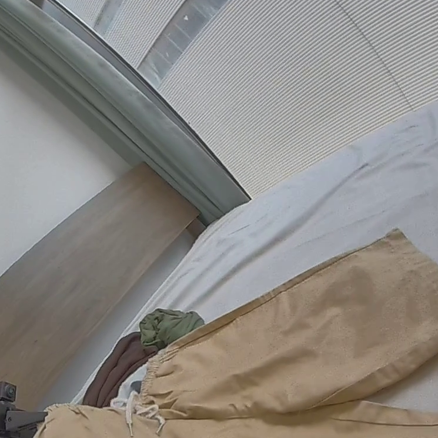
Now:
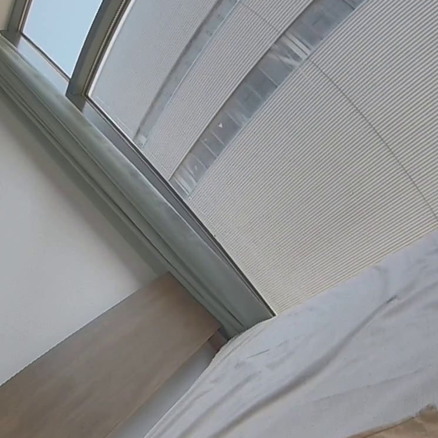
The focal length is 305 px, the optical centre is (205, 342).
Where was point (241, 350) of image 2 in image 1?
[221, 230]
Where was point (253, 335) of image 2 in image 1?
[232, 217]
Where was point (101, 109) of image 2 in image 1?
[61, 5]
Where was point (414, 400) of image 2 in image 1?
[381, 229]
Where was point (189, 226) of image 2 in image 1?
[163, 114]
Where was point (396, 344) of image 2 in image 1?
[366, 196]
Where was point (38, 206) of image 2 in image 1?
[4, 109]
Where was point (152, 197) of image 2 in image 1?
[123, 87]
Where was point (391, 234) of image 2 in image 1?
[366, 119]
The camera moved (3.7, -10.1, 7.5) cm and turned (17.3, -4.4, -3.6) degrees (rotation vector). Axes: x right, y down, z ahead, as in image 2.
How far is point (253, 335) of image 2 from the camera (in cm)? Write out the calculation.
Same point in image 1: (232, 217)
Lens distortion: too large to triangulate
Estimated depth ≈ 128.1 cm
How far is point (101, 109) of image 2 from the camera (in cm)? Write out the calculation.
Same point in image 1: (61, 5)
Lens distortion: too large to triangulate
Estimated depth ≈ 136.7 cm
